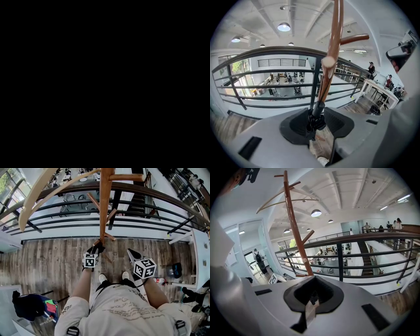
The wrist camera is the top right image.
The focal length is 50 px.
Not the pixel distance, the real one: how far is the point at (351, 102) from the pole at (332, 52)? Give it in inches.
64.2 in
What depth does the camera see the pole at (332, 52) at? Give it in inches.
4.7 in
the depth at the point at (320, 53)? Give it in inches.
19.0 in
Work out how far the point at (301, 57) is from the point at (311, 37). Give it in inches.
104.6 in
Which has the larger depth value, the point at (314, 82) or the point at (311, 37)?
the point at (311, 37)
